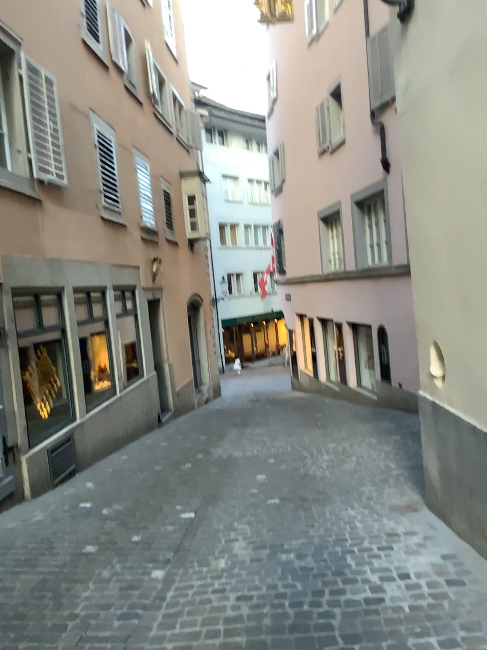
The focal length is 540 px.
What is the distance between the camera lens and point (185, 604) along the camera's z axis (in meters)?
2.95

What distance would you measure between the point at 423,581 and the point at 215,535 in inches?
65.1

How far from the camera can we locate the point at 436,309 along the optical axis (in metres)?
3.53

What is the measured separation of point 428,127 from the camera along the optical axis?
10.6 ft

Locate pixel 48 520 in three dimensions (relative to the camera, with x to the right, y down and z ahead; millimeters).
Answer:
(-1700, 1772, 4688)

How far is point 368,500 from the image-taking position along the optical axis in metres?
4.49

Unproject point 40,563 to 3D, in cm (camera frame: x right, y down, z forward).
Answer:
(-139, 169, 369)

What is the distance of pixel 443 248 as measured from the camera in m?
3.28

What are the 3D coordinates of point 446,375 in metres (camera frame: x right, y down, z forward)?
(1.36, 0.39, 3.58)

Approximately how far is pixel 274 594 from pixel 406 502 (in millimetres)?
1798

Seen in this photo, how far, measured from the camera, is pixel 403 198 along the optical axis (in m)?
3.93

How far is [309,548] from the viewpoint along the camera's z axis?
3574mm

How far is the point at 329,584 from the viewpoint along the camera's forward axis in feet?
9.88

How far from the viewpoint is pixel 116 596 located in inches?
123

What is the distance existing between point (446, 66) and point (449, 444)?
2280mm
